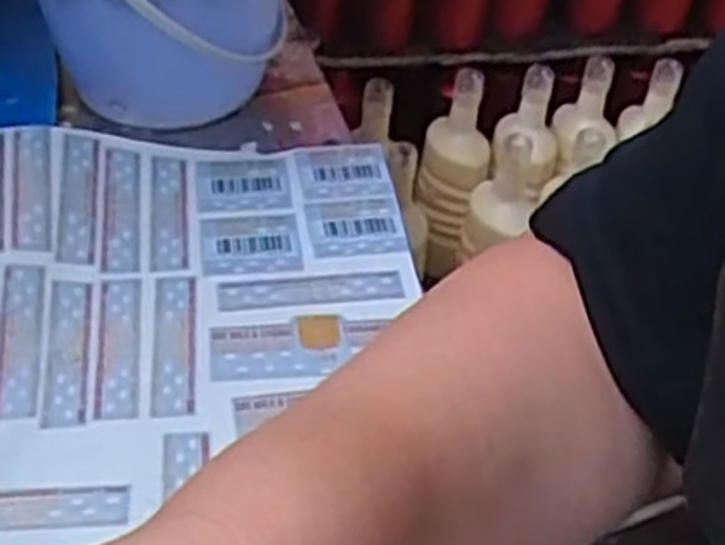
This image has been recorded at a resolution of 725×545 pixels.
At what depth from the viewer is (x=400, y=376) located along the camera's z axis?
263 millimetres

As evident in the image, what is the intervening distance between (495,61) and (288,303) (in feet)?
3.104

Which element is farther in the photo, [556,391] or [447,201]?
[447,201]

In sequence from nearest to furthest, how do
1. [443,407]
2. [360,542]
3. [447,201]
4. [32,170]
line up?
[360,542], [443,407], [32,170], [447,201]

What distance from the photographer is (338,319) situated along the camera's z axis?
475 millimetres

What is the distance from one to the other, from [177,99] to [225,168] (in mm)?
44

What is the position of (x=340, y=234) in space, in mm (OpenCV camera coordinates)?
(-11, -18, 519)

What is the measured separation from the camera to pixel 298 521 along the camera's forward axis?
0.198 metres

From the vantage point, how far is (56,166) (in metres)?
0.520

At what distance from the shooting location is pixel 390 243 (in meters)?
0.516

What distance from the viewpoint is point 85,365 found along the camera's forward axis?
445mm

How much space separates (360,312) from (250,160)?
0.412ft

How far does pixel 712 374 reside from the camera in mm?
255

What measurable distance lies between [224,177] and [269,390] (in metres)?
0.149

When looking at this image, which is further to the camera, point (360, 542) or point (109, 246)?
point (109, 246)

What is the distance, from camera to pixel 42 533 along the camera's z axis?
380 millimetres

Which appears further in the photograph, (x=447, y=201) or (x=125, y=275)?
(x=447, y=201)

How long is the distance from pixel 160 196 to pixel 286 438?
0.329 meters

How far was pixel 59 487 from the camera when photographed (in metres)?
0.397

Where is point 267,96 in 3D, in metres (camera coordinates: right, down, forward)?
(-0.054, -0.100, 0.608)

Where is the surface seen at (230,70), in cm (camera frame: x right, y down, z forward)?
(-6.7, -10.2, 54.4)

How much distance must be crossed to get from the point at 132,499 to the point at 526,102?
0.941 metres

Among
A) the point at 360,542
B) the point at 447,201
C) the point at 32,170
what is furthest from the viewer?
the point at 447,201
